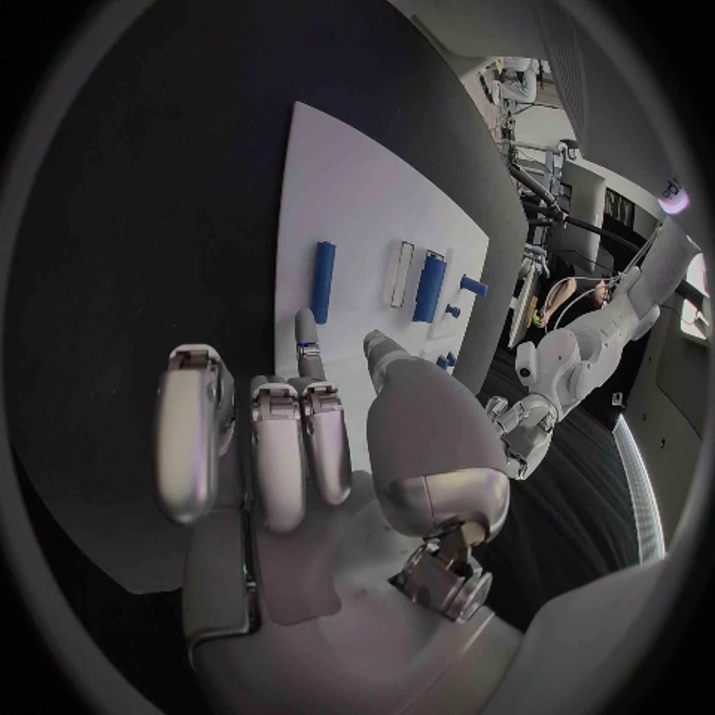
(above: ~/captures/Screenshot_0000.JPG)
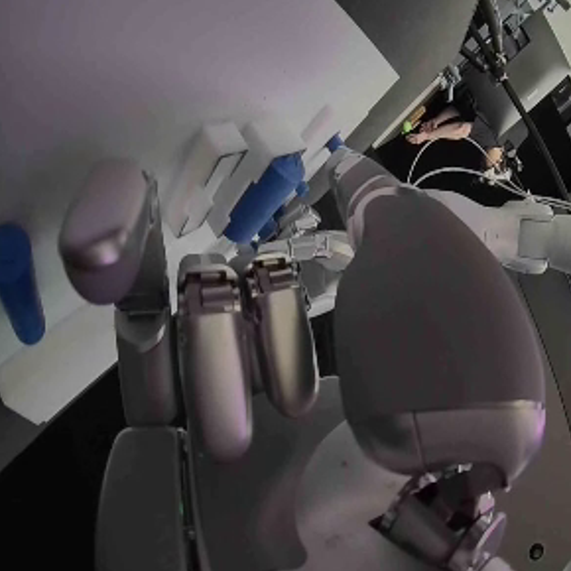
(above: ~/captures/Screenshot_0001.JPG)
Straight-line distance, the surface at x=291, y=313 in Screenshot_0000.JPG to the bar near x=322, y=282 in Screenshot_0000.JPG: 33 millimetres.
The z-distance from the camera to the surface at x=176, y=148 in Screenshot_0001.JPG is 98 millimetres.
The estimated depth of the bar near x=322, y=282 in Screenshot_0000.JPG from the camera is 144 millimetres.
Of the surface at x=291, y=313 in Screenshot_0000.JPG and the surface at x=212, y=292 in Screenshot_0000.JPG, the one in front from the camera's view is the surface at x=212, y=292 in Screenshot_0000.JPG.
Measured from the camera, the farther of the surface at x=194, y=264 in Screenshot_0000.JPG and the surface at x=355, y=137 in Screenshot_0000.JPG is the surface at x=355, y=137 in Screenshot_0000.JPG.
